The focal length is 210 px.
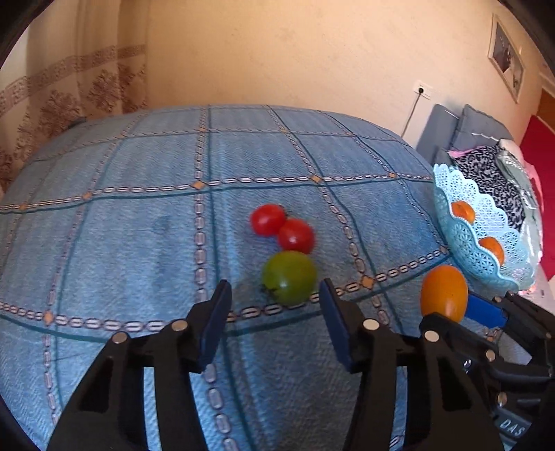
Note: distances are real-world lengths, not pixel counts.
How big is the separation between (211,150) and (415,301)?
270 mm

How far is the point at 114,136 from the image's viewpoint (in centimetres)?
23.4

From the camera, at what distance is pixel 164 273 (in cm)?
13.3

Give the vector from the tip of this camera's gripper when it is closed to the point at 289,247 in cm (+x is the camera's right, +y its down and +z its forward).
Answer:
(1.1, -2.2, 2.1)

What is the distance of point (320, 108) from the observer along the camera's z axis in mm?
978

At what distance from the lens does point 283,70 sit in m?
0.801

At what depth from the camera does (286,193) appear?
0.692 feet

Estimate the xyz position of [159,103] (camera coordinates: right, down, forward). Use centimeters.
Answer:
(-55.1, -60.0, 77.8)

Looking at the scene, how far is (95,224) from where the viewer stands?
0.140 metres

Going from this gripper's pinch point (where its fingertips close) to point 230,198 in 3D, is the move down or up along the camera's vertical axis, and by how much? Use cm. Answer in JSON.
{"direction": "up", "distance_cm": 6.3}

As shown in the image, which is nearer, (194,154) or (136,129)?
(194,154)

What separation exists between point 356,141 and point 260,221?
273 millimetres

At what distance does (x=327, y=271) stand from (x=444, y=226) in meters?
0.154

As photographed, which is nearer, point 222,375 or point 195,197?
point 222,375

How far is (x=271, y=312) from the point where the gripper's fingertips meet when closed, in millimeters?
18

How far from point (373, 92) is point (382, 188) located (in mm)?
1074

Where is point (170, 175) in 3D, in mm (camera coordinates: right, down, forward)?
(-108, -56, 198)

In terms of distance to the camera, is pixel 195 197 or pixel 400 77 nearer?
pixel 195 197

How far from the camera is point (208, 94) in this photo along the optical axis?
82.1cm

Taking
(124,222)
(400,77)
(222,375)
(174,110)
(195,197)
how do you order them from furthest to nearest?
(400,77) > (174,110) > (195,197) > (124,222) > (222,375)

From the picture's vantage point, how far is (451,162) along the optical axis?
1002 mm

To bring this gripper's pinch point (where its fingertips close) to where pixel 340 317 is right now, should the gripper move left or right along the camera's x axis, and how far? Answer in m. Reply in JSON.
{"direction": "right", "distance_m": 0.028}

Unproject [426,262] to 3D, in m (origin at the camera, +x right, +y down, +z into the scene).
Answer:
(0.156, 0.034, 0.178)

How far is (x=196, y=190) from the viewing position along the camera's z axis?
19.1 centimetres

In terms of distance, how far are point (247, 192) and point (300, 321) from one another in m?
0.128

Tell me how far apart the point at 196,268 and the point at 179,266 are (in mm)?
13

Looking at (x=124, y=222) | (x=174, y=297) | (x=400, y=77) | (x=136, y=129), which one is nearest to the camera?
(x=174, y=297)
